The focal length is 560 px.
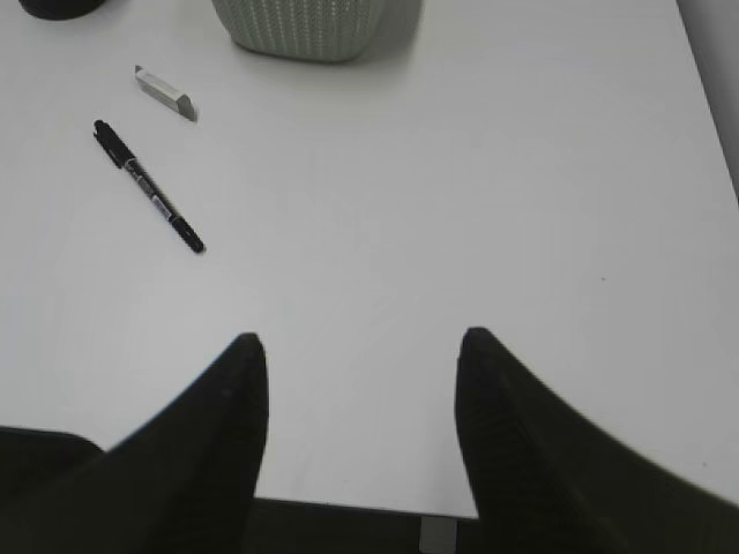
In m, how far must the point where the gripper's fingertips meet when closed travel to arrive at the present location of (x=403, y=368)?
0.23

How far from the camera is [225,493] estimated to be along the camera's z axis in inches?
3.47

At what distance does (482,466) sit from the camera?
0.340 ft

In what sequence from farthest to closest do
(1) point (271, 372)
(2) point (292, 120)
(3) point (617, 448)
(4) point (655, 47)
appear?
(4) point (655, 47), (2) point (292, 120), (1) point (271, 372), (3) point (617, 448)

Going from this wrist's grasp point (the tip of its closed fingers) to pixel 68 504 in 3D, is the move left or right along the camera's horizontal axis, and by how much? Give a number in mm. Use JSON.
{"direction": "left", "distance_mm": 33}

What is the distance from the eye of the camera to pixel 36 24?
478 mm

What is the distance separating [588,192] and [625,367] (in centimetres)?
13.4

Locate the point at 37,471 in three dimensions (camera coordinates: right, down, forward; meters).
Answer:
(-0.182, 0.117, 0.311)

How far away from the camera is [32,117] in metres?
0.43

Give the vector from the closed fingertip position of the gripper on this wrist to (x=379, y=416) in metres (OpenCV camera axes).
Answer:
(0.005, 0.068, 0.213)

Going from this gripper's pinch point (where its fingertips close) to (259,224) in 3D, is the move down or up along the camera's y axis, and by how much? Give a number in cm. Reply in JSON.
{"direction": "up", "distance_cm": 4.8}

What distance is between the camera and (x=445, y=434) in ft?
1.08

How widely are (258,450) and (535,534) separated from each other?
0.179 ft

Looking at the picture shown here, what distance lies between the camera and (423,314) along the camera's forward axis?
36.7 cm

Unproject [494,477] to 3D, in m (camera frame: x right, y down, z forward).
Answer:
(0.021, 0.037, 0.097)

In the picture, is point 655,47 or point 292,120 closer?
point 292,120

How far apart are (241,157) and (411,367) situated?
200 mm

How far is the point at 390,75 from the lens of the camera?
47.1 cm

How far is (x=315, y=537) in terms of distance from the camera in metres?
0.31

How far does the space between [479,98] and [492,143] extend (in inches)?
1.87

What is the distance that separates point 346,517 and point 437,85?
0.33 meters

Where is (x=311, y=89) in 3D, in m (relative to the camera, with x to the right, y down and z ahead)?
(-0.049, -0.135, 0.459)

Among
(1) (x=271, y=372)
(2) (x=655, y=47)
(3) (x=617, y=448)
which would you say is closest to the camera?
(3) (x=617, y=448)

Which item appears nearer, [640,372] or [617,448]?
[617,448]

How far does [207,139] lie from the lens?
428 millimetres

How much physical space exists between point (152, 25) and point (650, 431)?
0.48m

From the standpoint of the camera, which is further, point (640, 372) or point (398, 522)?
point (640, 372)
